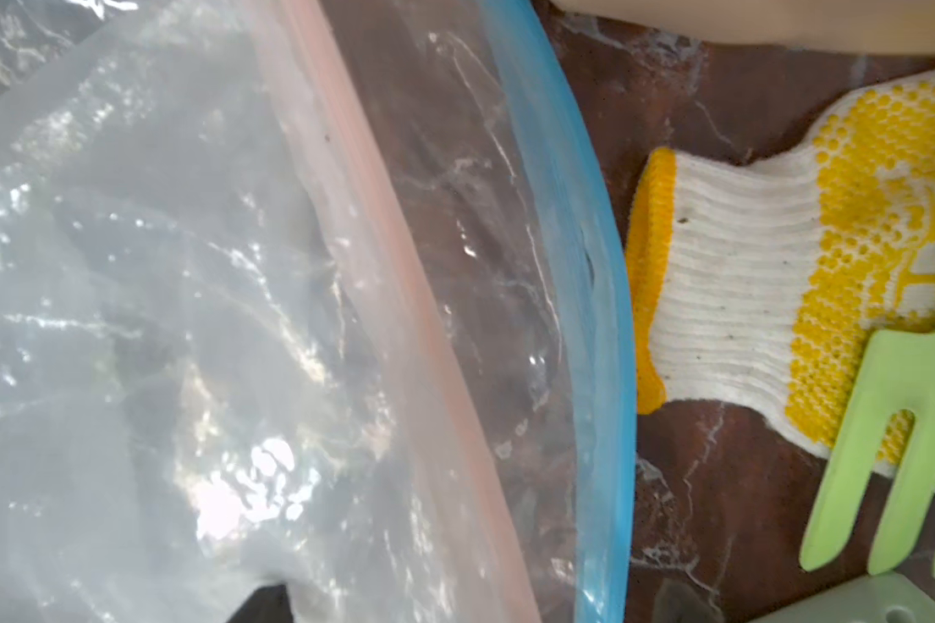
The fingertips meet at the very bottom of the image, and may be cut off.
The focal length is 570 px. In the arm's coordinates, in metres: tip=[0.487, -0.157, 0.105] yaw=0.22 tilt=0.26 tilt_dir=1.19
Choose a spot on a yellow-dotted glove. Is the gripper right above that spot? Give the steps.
Yellow-dotted glove: pixel (757, 278)
Spot straight below the gripper: (426, 387)
Offset right in the picture ~ 0.099 m
Offset up in the picture ~ 0.033 m
Picture right, in the arm's axes = (cos(yaw), sin(yaw)) = (cos(0.22), sin(0.22)) = (0.976, 0.218)
Picture up, in the arm's axes = (-sin(yaw), cos(yaw)) = (-0.218, 0.976)
Move = offset right * picture right + offset up * picture up = 0.099 * (0.976, 0.218) + 0.033 * (-0.218, 0.976) = (0.089, 0.054) m
Goal = tip + move = (0.487, -0.157) + (0.089, 0.054) = (0.576, -0.103) m
Distance to move = sqrt(0.089**2 + 0.054**2) = 0.104 m
Lined up (within 0.02 m)? 0.104 >= 0.02, so no
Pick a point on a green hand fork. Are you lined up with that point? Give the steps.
Green hand fork: pixel (925, 420)
Spot straight below the gripper: (426, 387)
Offset right in the picture ~ 0.169 m
Offset up in the picture ~ -0.016 m
Picture right, in the arm's axes = (cos(yaw), sin(yaw)) = (cos(0.22), sin(0.22)) = (0.976, 0.218)
Picture up, in the arm's axes = (-sin(yaw), cos(yaw)) = (-0.218, 0.976)
Move = offset right * picture right + offset up * picture up = 0.169 * (0.976, 0.218) + (-0.016) * (-0.218, 0.976) = (0.168, 0.021) m
Goal = tip + move = (0.487, -0.157) + (0.168, 0.021) = (0.655, -0.136) m
Distance to move = sqrt(0.168**2 + 0.021**2) = 0.169 m
Lined up (within 0.02 m)? 0.169 >= 0.02, so no
